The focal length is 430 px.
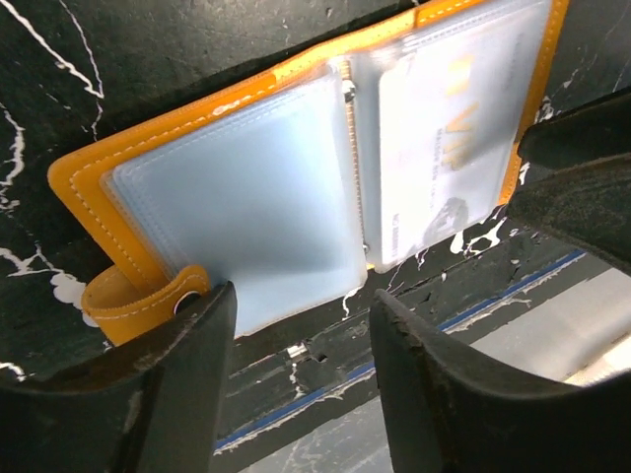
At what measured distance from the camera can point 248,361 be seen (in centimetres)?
20.2

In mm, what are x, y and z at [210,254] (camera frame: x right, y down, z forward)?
(-32, 5, 127)

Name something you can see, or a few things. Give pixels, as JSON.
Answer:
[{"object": "clear sleeves", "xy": [260, 197]}]

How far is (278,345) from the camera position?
20.5 centimetres

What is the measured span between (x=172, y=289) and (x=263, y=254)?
0.032 m

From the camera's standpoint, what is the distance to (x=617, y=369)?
664mm

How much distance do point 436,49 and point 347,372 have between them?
0.201m

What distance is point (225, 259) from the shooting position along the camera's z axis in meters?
0.131

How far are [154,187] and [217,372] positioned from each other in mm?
57

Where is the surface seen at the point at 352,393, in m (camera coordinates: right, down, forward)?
(0.025, 0.106, 0.287)

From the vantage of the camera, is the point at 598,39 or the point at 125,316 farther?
the point at 598,39

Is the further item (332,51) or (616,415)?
(332,51)

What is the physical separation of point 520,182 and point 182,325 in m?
0.182

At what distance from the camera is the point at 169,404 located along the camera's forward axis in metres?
0.081

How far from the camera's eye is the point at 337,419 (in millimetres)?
311

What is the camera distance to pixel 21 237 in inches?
4.18

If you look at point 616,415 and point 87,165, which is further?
point 87,165

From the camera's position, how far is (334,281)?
0.537 feet
